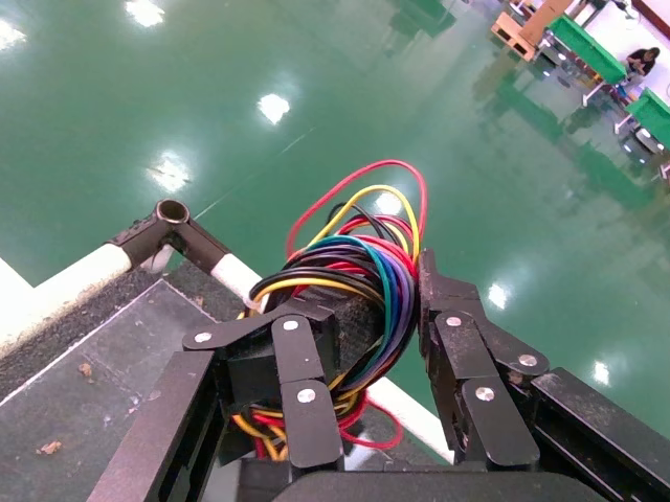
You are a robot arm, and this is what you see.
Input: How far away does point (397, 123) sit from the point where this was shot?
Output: 261.8 cm
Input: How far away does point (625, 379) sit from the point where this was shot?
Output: 232.0 cm
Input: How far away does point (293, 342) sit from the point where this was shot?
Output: 11.0 cm
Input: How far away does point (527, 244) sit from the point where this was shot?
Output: 260.9 cm
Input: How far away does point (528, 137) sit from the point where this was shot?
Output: 344.8 cm
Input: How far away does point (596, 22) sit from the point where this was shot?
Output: 499.3 cm
